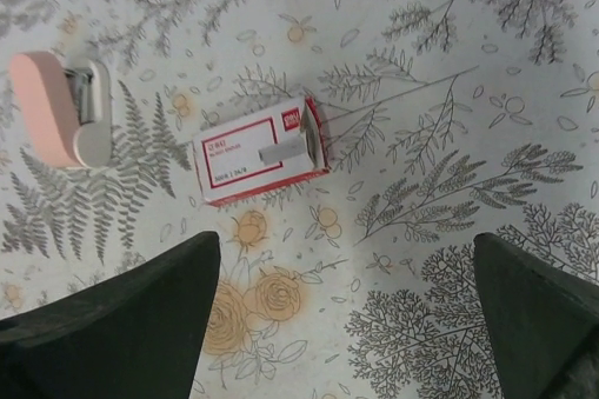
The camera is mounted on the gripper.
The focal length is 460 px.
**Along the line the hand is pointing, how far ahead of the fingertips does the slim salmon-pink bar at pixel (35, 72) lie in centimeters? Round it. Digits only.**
11

